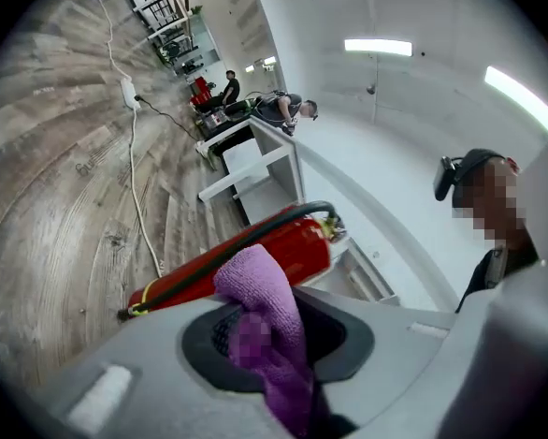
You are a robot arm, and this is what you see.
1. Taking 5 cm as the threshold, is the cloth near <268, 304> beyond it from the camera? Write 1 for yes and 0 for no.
1
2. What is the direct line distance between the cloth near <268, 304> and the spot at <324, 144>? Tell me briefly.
Around 241 cm.
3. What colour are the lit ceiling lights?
The lit ceiling lights are white.
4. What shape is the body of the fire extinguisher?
A long cylinder.
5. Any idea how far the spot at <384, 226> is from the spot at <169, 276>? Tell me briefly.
About 168 cm.
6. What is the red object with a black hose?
It is a fire extinguisher.
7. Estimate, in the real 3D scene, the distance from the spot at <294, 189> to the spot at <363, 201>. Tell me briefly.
Roughly 87 cm.
